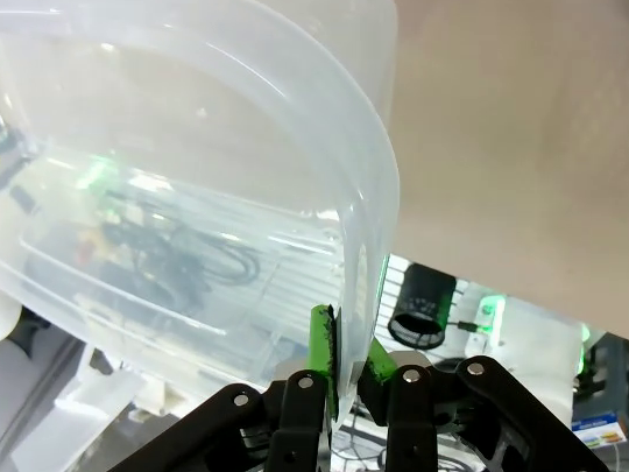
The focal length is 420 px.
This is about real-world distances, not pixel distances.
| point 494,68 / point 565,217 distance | 5.4 inches |
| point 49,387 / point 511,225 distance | 120.5 inches |
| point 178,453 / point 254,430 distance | 0.9 inches |
